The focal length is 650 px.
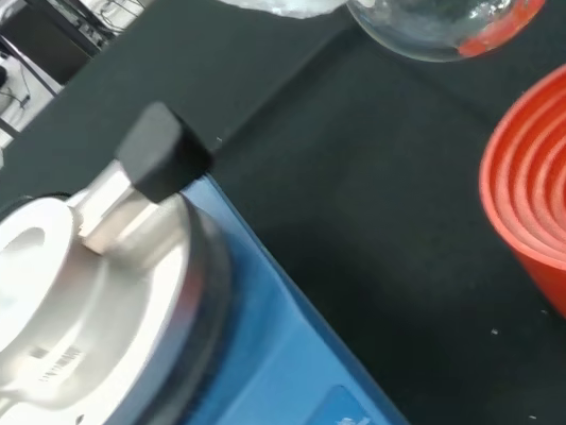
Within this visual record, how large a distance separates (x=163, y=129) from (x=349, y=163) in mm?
144

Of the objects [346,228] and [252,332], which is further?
[346,228]

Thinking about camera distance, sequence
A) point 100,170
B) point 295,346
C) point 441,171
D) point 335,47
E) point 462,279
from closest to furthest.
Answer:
point 295,346
point 462,279
point 441,171
point 335,47
point 100,170

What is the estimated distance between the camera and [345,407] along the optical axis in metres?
0.212

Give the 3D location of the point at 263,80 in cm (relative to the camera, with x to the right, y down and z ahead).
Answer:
(-1.4, -9.7, 47.8)

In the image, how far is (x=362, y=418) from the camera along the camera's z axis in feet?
0.678

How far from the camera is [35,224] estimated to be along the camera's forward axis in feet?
0.882

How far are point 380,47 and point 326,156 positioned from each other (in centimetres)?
8.8

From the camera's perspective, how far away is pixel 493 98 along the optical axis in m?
0.334

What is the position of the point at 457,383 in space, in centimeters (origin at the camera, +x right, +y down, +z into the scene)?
(6.8, 6.7, 25.4)

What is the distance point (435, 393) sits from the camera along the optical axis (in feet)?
0.842

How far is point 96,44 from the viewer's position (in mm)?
2942

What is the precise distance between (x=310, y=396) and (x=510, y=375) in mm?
79

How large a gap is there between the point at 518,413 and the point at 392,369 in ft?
0.184

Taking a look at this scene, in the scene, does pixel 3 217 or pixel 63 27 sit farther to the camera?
pixel 63 27

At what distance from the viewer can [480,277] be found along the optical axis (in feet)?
0.904

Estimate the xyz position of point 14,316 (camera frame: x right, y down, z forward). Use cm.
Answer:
(-9.8, 3.8, 23.9)

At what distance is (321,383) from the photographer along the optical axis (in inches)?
8.72

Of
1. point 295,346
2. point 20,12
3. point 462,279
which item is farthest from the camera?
point 20,12

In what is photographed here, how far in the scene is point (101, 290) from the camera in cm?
25.2

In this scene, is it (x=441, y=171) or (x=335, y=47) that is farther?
(x=335, y=47)

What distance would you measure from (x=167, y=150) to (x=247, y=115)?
0.224 m

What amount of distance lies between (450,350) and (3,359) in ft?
0.559
